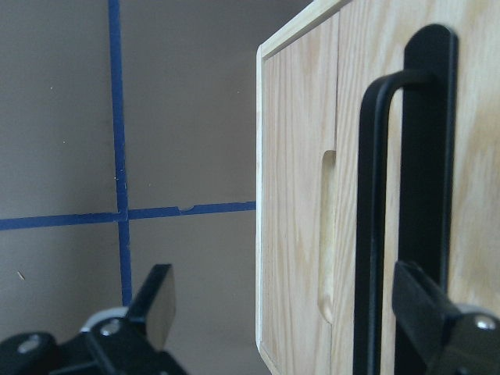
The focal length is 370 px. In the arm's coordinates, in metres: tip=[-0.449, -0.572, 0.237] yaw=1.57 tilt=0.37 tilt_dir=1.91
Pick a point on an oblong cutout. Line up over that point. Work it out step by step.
Oblong cutout: at (327, 233)
Spot straight below the gripper: (196, 206)
Error right in the image ≈ 0.072 m
Error up in the image ≈ -0.005 m
Image right, in the arm's axes = (cos(yaw), sin(yaw)) = (cos(1.57), sin(1.57)) = (0.001, 1.000)
Image up, in the arm's axes = (-sin(yaw), cos(yaw)) = (-1.000, 0.001)
Move = error right * image right + error up * image up = 0.072 * (0.001, 1.000) + (-0.005) * (-1.000, 0.001) = (0.005, 0.072) m
New position = tip + move = (-0.449, -0.572) + (0.005, 0.072) = (-0.444, -0.500) m
Length of the move = sqrt(0.005^2 + 0.072^2) = 0.072 m
Lined up before moving (within 0.02 m)? 0.072 >= 0.02, so no
